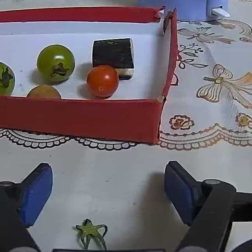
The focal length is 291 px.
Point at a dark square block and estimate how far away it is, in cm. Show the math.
Pixel: (113, 56)
Edge pixels: (92, 59), (133, 59)
Span in the image = 133 - 92 = 41 px
Physical span ≈ 3.5 cm
Depth = focal length · physical span / span in the image = 291 · 3.5 / 41 = 24.8 cm
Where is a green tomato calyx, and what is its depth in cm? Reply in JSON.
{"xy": [91, 231], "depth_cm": 13.9}
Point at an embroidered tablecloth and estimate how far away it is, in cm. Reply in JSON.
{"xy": [247, 152], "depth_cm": 17.9}
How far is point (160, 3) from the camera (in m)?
0.403
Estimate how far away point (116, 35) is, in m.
0.344
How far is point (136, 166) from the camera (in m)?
0.177
